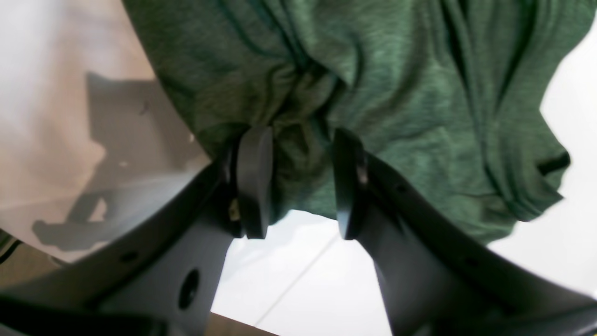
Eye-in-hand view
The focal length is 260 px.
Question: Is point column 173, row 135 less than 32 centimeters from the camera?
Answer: Yes

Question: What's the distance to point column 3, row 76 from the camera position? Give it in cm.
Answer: Close to 10.5 centimeters.

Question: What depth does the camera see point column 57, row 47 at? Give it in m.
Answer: Roughly 0.106 meters.

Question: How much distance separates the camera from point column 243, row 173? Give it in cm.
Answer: The camera is 8.4 centimeters from point column 243, row 173.

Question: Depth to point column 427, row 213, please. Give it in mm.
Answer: 68 millimeters or so.

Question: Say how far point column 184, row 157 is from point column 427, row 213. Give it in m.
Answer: About 0.125 meters apart.

